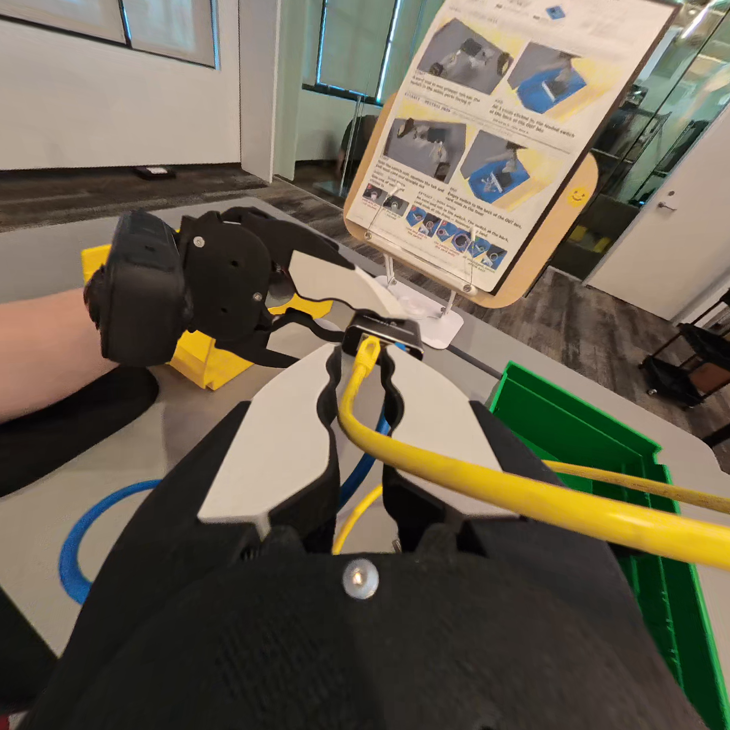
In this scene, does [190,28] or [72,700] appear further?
[190,28]

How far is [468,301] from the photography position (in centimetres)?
239.8

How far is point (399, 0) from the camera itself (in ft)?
13.184

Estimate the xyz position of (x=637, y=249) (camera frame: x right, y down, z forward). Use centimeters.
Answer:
(280.3, -119.0, 314.7)

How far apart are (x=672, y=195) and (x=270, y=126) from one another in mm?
3816

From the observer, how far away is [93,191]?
6.922 feet

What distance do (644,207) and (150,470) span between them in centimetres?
427.7

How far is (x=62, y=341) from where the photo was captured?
0.929 ft

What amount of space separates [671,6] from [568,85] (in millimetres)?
164

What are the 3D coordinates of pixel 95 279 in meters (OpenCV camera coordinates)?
(-0.098, -0.031, 0.112)

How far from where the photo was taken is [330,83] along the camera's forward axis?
3763 mm

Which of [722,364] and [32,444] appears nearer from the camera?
[32,444]

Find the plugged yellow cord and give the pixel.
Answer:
[355, 389]

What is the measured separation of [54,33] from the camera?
1.815m

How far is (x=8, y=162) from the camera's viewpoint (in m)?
1.909

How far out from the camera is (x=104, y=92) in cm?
211.3

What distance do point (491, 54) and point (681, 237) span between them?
12.814 feet

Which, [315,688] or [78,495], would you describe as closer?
[315,688]
